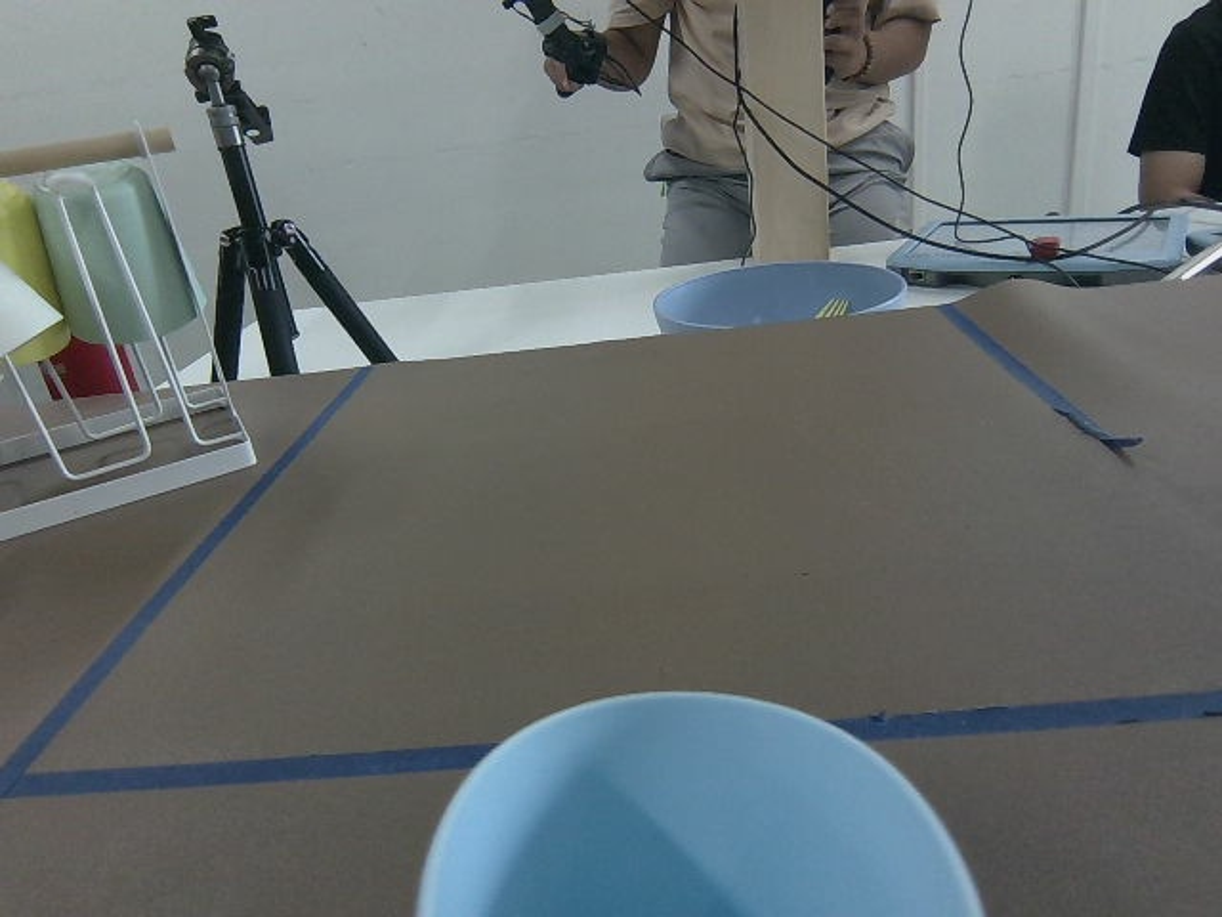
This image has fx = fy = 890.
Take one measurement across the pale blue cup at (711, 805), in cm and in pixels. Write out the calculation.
Real size ≈ 8.5 cm
Opposite edges: (451, 805), (927, 805)
Size in pixels = 927 − 451 = 476 px
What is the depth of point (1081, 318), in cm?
54.1
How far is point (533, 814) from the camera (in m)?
0.18
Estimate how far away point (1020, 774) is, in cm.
23.0
